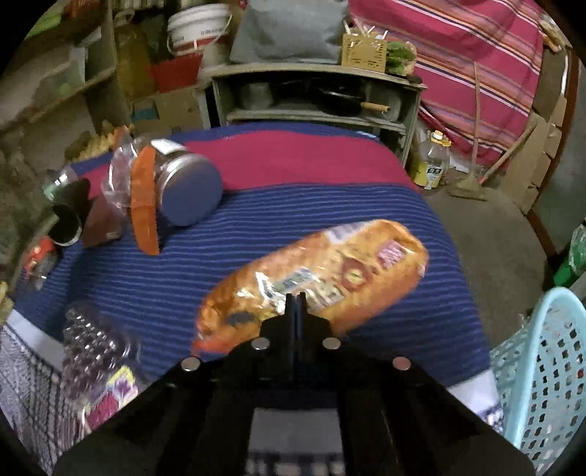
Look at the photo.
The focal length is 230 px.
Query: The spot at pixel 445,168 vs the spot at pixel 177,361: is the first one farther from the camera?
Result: yes
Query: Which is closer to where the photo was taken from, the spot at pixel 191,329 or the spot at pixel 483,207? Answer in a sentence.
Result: The closer one is the spot at pixel 191,329.
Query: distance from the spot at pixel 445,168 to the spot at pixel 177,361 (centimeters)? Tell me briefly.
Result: 131.6 centimeters or so.
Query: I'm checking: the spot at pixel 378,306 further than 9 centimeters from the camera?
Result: yes
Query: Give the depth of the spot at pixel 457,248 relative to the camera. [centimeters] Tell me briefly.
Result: Depth: 78.8 centimeters.
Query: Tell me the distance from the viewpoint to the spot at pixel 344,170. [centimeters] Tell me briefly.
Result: Roughly 20.6 centimeters from the viewpoint.
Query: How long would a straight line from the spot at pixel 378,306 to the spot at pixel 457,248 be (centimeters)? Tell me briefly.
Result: 94.6 centimeters or so.
